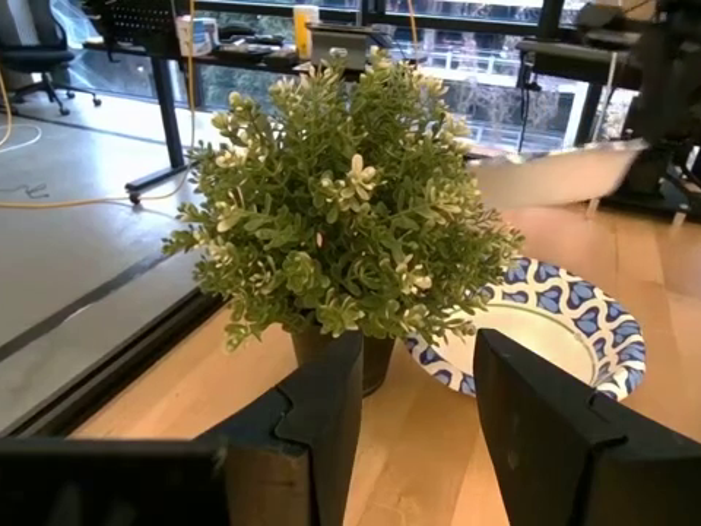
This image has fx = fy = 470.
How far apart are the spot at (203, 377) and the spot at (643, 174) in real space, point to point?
~0.602 m.
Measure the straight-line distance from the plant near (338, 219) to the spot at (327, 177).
~0.022 m.
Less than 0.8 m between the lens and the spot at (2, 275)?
No.
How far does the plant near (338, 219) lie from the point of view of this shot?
~0.233 m.
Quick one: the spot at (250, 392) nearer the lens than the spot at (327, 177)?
No.
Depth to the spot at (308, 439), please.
~0.060 m.
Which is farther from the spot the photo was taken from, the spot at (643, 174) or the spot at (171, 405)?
The spot at (643, 174).
